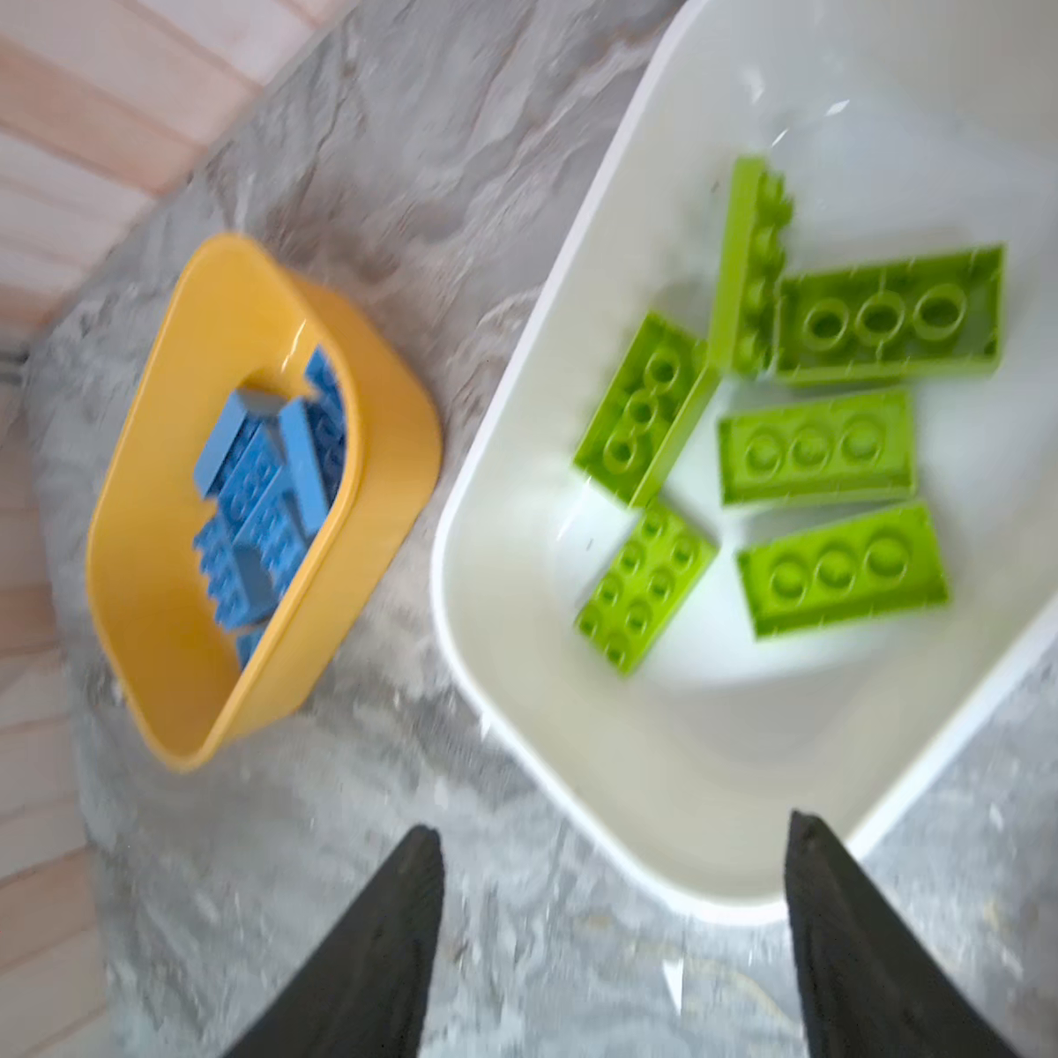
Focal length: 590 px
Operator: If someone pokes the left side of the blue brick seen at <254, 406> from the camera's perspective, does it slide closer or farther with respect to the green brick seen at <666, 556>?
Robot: Closer.
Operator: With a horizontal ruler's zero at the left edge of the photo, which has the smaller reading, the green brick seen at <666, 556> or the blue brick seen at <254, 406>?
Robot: The blue brick.
